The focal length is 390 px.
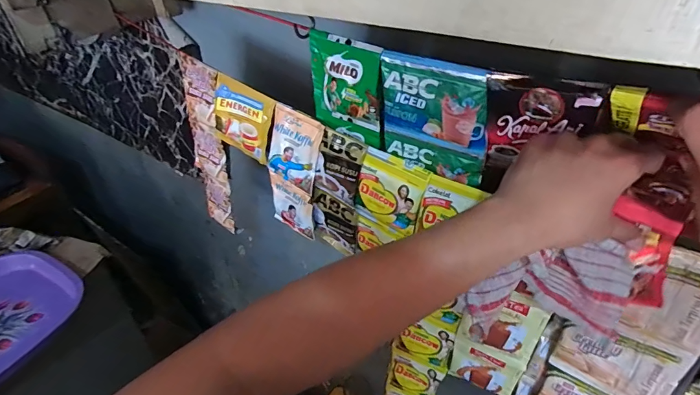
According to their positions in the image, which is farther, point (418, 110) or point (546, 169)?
point (418, 110)

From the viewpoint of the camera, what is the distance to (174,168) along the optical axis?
109.4 cm

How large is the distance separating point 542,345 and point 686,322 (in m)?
0.181

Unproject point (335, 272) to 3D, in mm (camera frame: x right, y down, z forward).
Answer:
(-12, 57, 304)

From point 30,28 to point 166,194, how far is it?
0.709 metres

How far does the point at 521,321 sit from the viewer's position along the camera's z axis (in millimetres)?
479

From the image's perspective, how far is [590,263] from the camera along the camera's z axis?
36.2 centimetres

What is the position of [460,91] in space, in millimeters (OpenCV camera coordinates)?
(101, -98, 366)

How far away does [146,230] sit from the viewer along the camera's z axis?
1.262 m

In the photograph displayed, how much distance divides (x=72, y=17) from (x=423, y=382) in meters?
0.793

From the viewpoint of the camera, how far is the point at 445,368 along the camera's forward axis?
0.620 meters

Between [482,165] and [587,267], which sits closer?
[587,267]

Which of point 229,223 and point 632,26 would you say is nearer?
point 632,26

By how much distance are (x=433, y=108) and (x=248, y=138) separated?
0.283 metres

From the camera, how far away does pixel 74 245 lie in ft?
2.824

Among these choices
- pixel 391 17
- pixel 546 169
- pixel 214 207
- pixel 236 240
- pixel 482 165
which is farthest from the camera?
pixel 236 240

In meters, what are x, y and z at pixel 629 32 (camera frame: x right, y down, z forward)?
(0.119, -0.071, 0.172)

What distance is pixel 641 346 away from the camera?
41.6 cm

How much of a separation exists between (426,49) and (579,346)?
412mm

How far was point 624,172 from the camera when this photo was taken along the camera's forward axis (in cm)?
29.2

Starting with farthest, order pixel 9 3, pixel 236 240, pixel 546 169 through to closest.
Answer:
pixel 236 240
pixel 9 3
pixel 546 169

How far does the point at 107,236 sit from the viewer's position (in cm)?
120.0

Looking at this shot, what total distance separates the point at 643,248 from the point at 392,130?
0.261 meters
